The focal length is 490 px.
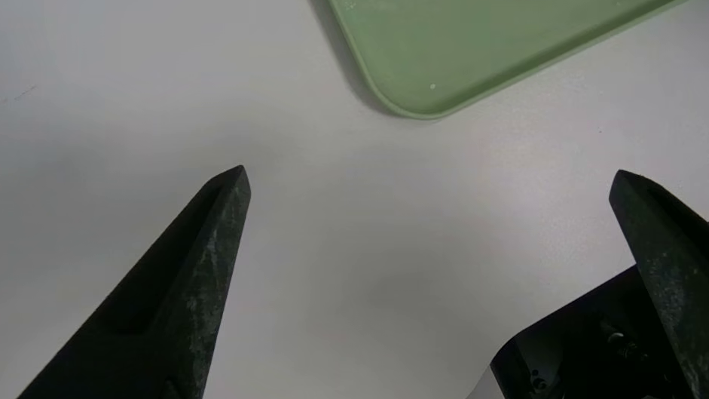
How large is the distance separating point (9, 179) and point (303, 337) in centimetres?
16.2

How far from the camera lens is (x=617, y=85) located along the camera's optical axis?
27.9 cm

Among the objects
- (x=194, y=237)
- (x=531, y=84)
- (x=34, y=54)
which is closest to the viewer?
(x=194, y=237)

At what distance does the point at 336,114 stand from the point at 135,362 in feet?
0.649

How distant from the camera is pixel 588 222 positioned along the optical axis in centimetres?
28.8

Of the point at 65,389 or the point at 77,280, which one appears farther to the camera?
the point at 77,280

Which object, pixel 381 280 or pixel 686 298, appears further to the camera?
pixel 381 280

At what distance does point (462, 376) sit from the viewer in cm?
28.8

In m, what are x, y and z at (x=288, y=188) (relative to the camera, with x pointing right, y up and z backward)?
(-0.034, 0.006, -0.260)

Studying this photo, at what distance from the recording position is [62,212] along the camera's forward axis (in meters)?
0.246

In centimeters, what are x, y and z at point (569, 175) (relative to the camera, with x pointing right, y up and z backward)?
(12.9, 1.4, -28.2)

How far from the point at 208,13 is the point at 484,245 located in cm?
19.2

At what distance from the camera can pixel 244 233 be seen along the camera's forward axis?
26.0 centimetres

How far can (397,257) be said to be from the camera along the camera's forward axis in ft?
0.896

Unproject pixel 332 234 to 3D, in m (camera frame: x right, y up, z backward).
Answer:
(-0.011, -0.019, -0.267)

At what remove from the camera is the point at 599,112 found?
0.280 m

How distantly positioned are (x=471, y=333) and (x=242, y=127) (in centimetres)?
17.5

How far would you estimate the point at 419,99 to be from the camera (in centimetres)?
26.2

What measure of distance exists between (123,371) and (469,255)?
0.229 metres

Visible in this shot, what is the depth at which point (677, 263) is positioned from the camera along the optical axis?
0.296ft

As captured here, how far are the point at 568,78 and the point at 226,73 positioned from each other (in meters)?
0.190

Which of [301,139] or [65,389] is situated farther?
[301,139]

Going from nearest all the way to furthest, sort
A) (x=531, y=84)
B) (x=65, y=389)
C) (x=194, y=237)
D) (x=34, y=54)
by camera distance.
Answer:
1. (x=65, y=389)
2. (x=194, y=237)
3. (x=34, y=54)
4. (x=531, y=84)
